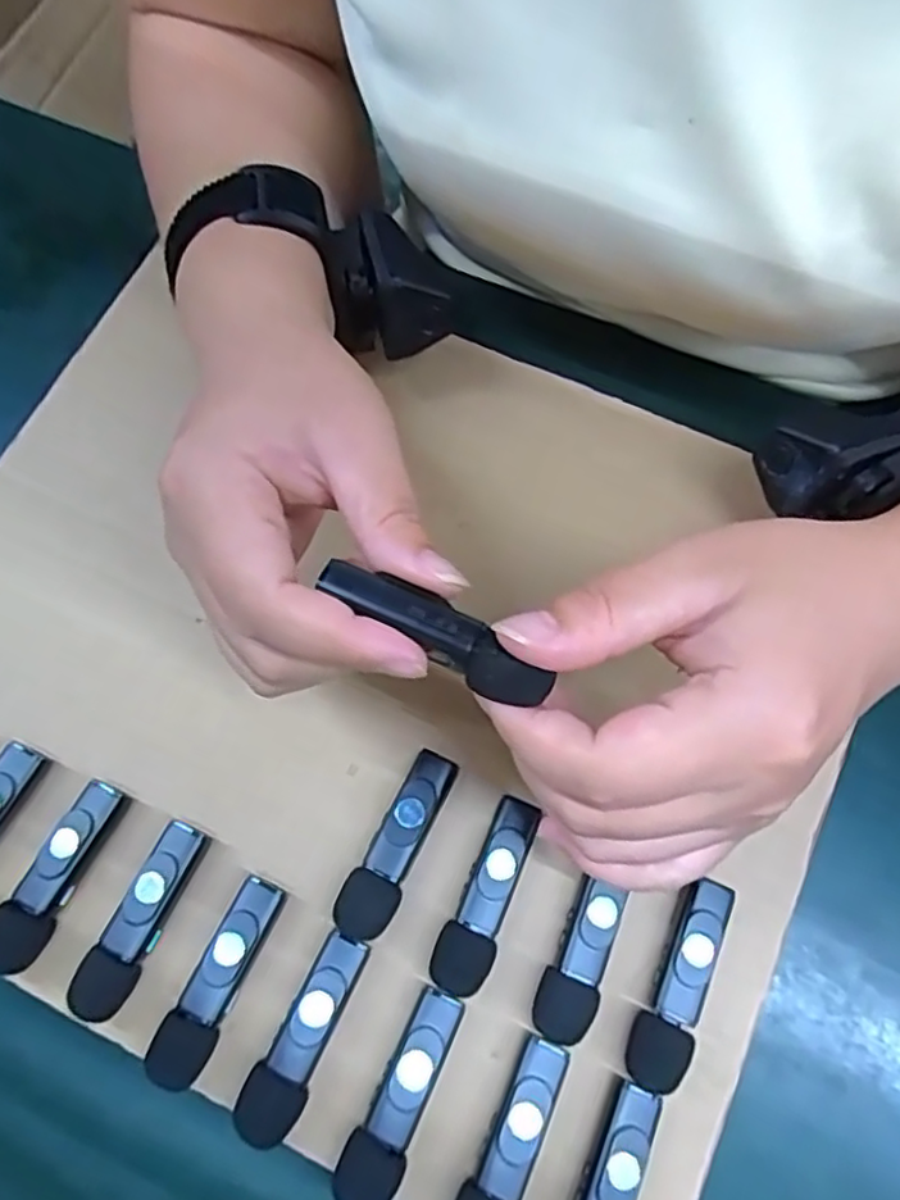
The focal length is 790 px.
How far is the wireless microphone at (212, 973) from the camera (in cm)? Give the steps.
Edge pixels: (265, 880), (162, 1087)
True span across the line of sight ≈ 7.7 cm
Span in the image = √((265 − 162)² + (1087 − 880)²) = 231 px
Depth = focal length × true span / span in the image = 790 × 7.7 / 231 = 26.3 cm
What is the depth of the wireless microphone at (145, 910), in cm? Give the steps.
Edge pixels: (196, 829), (81, 1021)
True span across the line of sight ≈ 7.6 cm
Span in the image = √((196 − 81)² + (1021 − 829)²) = 224 px
Depth = focal length × true span / span in the image = 790 × 7.6 / 224 = 26.8 cm
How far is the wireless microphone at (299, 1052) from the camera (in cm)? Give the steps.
Edge pixels: (351, 941), (249, 1143)
True span across the line of sight ≈ 7.4 cm
Span in the image = √((351 − 249)² + (1143 − 941)²) = 226 px
Depth = focal length × true span / span in the image = 790 × 7.4 / 226 = 25.9 cm
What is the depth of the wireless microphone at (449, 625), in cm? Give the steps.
Edge pixels: (331, 560), (544, 701)
True span across the line of sight ≈ 6.5 cm
Span in the image = √((544 − 331)² + (701 − 560)²) = 255 px
Depth = focal length × true span / span in the image = 790 × 6.5 / 255 = 20.1 cm
